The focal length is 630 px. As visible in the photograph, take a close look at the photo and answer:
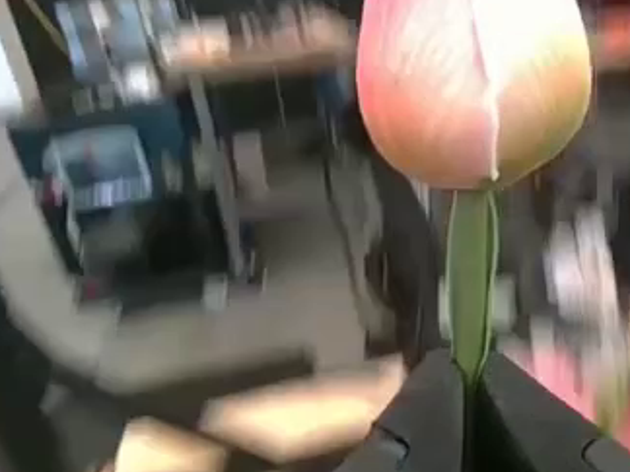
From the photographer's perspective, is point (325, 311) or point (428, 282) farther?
point (325, 311)

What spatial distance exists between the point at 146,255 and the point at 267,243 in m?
0.622

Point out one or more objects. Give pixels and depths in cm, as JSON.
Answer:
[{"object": "pink bud", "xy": [469, 43], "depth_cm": 8.0}]

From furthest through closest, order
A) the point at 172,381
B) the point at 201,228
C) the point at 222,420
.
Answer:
the point at 201,228 > the point at 172,381 > the point at 222,420

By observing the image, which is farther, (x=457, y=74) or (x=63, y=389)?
(x=63, y=389)

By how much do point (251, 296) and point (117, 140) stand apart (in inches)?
31.41

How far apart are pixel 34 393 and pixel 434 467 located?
1.650 feet

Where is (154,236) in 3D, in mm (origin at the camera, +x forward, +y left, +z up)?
(2704, 641, -3)

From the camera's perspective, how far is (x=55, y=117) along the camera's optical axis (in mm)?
2345

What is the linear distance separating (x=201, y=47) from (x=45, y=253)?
152.6 centimetres

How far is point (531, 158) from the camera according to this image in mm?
85

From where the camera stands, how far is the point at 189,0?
3745mm

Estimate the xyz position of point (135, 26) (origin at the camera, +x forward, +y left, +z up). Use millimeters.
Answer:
(2337, 612, 731)

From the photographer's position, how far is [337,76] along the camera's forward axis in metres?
2.559

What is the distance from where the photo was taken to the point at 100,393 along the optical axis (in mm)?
514

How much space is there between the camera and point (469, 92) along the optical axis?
0.081m

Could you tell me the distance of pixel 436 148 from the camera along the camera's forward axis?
0.084 meters

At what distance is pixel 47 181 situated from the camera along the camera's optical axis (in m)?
2.428
